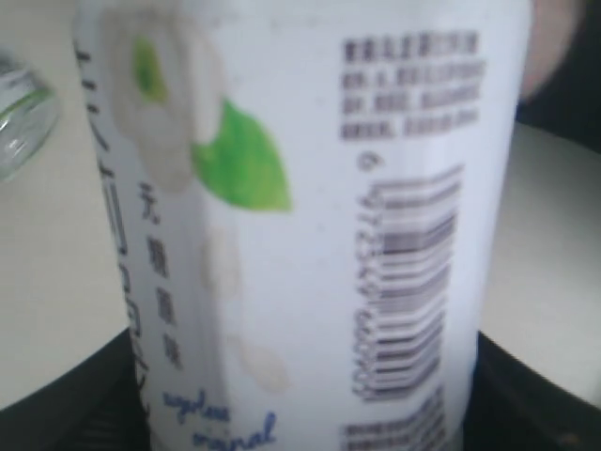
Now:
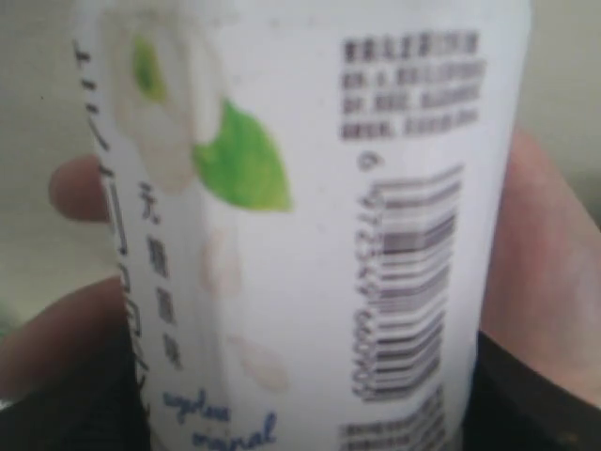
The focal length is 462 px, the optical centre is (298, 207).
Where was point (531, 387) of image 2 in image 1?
on the gripper
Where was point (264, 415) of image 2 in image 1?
moved
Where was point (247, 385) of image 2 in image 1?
moved
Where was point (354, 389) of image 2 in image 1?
moved
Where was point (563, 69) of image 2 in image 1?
out of view
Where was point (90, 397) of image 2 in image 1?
on the gripper
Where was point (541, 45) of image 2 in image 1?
out of view
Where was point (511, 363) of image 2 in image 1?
on the gripper
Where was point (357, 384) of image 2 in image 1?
moved
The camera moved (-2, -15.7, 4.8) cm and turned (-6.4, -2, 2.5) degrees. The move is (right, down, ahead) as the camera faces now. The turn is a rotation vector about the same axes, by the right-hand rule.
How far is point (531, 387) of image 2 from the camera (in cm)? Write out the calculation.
Match in image 1: it moves with the camera, so can't triangulate
Depth by eye ≈ 7.0 cm
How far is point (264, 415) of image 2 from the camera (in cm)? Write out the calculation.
Match in image 1: it moved, so can't triangulate
Depth by eye ≈ 5.9 cm
